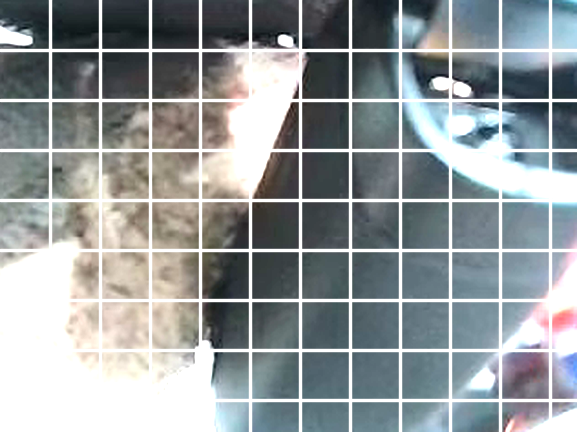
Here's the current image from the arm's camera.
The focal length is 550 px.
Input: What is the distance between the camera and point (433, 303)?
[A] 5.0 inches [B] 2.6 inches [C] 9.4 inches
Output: B
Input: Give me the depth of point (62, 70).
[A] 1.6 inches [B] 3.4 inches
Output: B
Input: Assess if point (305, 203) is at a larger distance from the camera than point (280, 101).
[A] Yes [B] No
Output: B
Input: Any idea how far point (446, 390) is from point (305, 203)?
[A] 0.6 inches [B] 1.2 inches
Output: B
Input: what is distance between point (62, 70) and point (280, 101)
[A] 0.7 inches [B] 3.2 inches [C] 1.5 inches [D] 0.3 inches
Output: C
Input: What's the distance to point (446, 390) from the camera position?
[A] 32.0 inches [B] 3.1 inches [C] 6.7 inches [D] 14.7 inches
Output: B
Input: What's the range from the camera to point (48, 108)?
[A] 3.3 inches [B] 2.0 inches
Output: A
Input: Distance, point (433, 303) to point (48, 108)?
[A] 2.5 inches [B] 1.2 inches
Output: A
